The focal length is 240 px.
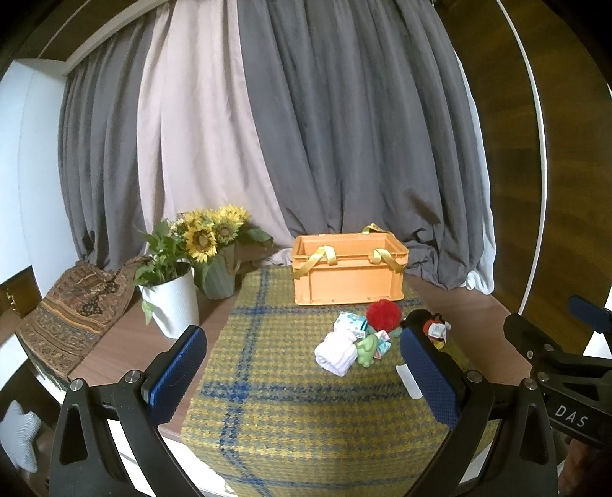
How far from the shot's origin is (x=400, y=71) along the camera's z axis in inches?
18.13

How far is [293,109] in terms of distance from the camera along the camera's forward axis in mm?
574

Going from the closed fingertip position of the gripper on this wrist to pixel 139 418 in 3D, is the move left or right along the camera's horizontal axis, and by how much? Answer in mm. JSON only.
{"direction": "left", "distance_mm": 48}

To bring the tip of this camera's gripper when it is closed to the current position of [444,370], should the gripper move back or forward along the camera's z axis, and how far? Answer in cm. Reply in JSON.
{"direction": "back", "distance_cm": 6.2}

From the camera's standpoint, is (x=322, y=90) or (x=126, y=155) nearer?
(x=322, y=90)

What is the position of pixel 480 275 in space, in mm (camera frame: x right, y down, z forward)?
(561, 49, 590)

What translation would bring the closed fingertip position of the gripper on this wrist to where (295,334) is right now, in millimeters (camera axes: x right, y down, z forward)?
(-16, 127, 361)

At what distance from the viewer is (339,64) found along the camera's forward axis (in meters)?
0.517

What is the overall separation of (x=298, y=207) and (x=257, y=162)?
209 mm

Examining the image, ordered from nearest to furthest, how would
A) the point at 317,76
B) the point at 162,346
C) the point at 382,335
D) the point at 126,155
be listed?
the point at 382,335, the point at 162,346, the point at 317,76, the point at 126,155

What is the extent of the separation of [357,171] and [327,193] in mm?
113

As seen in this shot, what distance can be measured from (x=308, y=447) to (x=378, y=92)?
2.863ft

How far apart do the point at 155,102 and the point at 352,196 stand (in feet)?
2.531

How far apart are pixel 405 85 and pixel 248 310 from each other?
76.3cm

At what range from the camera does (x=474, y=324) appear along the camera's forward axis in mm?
442

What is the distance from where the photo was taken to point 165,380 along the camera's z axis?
65mm

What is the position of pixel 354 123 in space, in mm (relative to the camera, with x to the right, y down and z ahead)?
(143, -383, 573)

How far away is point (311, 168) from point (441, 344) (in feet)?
1.906

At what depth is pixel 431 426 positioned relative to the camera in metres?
0.241

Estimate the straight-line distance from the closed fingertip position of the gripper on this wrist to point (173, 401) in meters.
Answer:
0.082

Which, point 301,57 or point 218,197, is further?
point 218,197

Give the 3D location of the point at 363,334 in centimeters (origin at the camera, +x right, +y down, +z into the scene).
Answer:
(12.1, 15.1, 44.9)

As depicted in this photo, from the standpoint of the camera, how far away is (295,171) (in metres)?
0.658

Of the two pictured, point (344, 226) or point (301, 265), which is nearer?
point (301, 265)

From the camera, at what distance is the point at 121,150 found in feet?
2.036

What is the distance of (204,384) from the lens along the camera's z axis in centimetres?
35.4

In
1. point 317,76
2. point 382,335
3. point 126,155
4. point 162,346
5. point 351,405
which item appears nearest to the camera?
point 351,405
